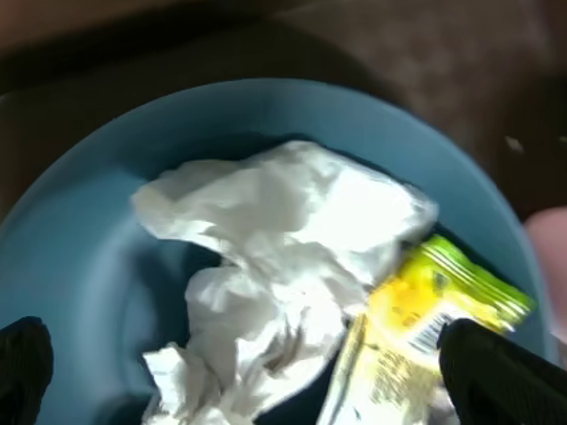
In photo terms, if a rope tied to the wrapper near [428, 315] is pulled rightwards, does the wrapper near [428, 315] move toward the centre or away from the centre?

away from the centre

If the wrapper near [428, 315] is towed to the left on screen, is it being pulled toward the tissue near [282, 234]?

yes

